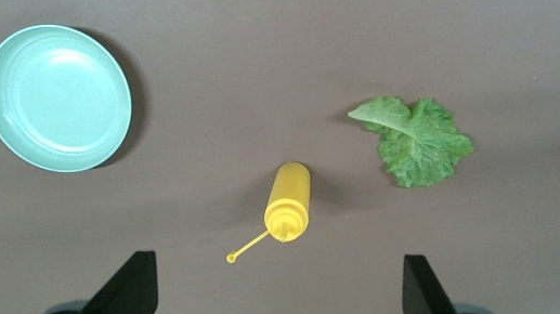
[request] If each object's y is its pixel distance from the top edge of the image, which is nearer zero, the green lettuce leaf or the yellow squeeze bottle at (288, 204)?
[reply] the green lettuce leaf
[request] Suppose the green lettuce leaf and a cup placed at the exact middle of the image trade positions. Which way does the cup travel, right or left?
[reply] right
[request] If the green lettuce leaf slid a bit rightward in the camera's view, would the room between it and the gripper become larger or smaller?
[reply] larger
[request] When handing tools across in bottom-to-top image order, which of the green lettuce leaf or the yellow squeeze bottle at (288, 204) passes over first?
[reply] the yellow squeeze bottle
